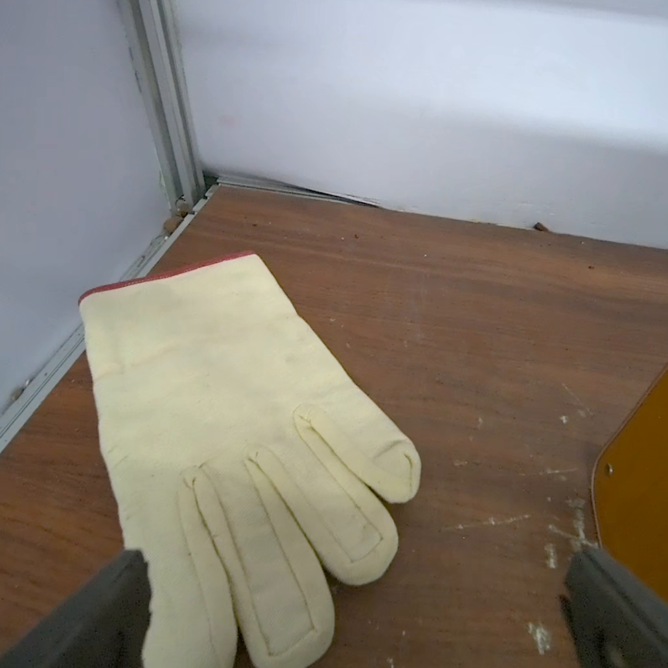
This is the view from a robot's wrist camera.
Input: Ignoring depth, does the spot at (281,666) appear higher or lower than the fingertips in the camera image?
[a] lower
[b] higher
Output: a
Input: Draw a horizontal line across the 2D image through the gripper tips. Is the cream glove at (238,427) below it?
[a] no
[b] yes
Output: a
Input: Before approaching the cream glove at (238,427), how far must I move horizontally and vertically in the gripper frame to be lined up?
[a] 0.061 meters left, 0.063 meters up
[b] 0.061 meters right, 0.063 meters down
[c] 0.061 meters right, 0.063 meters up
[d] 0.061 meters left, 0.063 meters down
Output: d
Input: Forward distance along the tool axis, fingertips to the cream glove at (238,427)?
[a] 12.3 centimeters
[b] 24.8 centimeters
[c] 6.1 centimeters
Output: a
